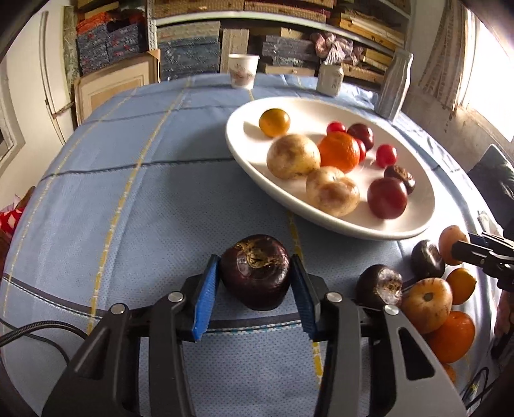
(1) Should the operator aim the camera further right or left to push the red fruit at <359, 131> out of the frame sooner?
Solution: left
(2) Which direction, right or left, is a sideways-moving arm going if it passes over the dark purple fruit at <254, 268> before the small red tomato at <386, 152>?
Solution: right
(3) To crop away whatever lies beyond the small red tomato at <386, 152>, on the side opposite the dark purple fruit at <254, 268>, which edge of the image would you trim, left or right?
Solution: right
(4) Would the red fruit at <359, 131> need a longer hook than the dark purple fruit at <254, 268> to pull it in to the camera?
Solution: yes
(5) Which way should the red fruit at <359, 131> be pushed to move it toward the nearest side edge of the photo, left or right?
Solution: right
